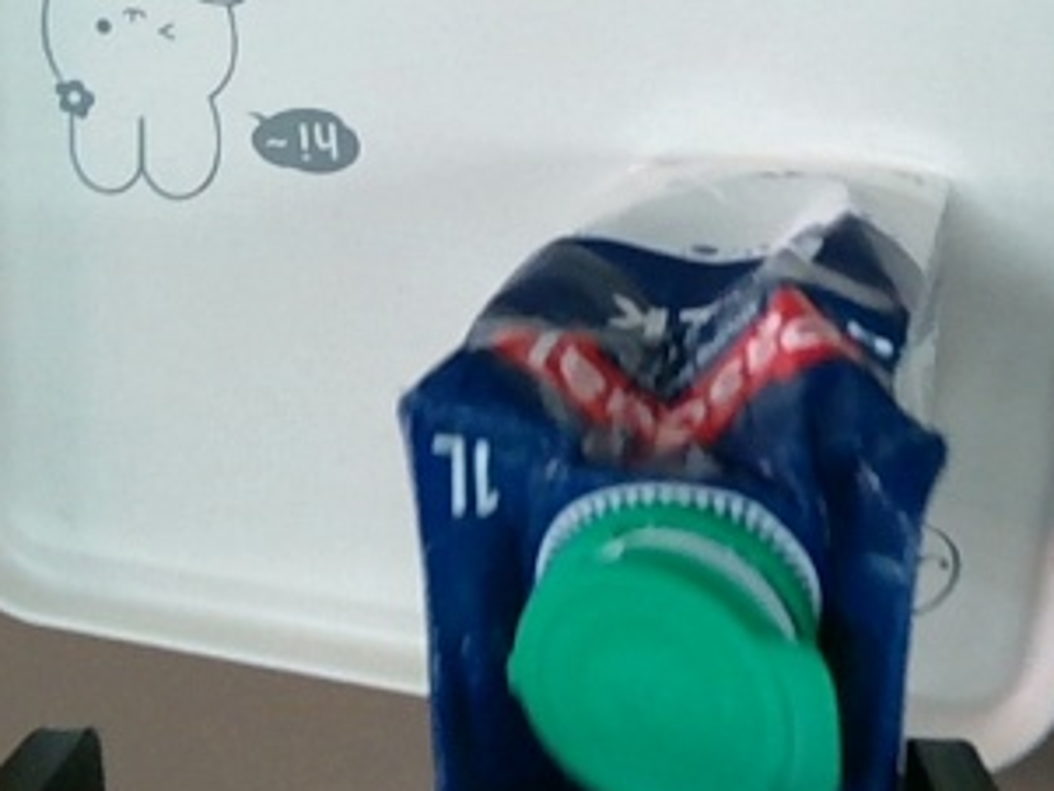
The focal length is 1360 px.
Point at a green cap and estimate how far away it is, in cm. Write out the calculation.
Location: (663, 670)
Endpoints: (512, 658), (821, 658)
Apparent size = 821 - 512 = 309 px
Physical size ~ 3.1 cm
Depth = focal length * physical size / apparent size = 1360 * 3.1 / 309 = 13.6 cm
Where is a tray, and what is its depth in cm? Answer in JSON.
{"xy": [267, 75], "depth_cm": 34.0}
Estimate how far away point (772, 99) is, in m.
0.318
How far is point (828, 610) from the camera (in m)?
0.137
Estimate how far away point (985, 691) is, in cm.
33.5
